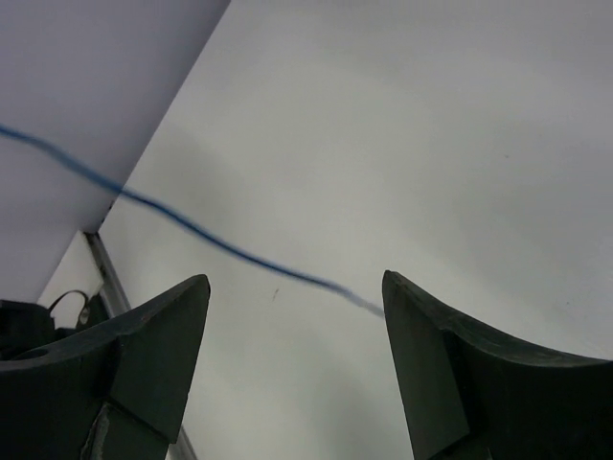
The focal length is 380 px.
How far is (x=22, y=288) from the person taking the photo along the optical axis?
73.8 centimetres

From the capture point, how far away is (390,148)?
1.135ft

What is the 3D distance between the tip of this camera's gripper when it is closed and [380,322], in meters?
0.18

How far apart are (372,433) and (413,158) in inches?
8.84

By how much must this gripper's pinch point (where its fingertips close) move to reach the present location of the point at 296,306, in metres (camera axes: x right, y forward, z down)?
(-0.006, 0.212, 0.051)

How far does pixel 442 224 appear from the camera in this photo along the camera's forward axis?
0.30 m

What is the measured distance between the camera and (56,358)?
0.07 metres

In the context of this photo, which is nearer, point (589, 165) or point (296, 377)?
point (589, 165)

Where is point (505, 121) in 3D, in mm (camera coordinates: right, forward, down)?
(151, 288, -86)

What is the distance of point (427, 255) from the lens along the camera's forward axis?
296 mm

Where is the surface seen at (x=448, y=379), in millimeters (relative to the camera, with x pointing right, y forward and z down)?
(30, 81, 32)

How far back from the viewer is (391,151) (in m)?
0.34

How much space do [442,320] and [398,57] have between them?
340mm

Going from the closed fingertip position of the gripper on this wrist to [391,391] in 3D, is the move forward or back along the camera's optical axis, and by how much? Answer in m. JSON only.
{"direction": "forward", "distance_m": 0.135}

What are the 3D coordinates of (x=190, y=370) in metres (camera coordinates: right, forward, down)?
(-0.040, 0.126, 0.046)

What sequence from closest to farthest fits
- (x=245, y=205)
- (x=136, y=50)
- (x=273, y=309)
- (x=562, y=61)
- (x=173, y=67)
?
(x=562, y=61) → (x=273, y=309) → (x=245, y=205) → (x=136, y=50) → (x=173, y=67)

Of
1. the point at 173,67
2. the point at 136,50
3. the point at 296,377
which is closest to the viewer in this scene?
the point at 296,377

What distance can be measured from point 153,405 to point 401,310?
0.08m

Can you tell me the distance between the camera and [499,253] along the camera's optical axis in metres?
0.27

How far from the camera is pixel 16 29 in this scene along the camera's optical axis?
537 millimetres

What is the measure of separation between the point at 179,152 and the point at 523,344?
577 millimetres

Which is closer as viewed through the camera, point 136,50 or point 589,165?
point 589,165

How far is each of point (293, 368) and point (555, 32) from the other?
34.6 cm

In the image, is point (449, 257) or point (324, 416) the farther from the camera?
point (324, 416)

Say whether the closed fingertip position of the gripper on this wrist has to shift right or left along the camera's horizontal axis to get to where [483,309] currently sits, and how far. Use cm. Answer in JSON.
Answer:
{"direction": "right", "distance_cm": 12.7}

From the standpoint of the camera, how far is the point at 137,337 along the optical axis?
0.09 m

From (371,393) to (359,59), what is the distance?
327 mm
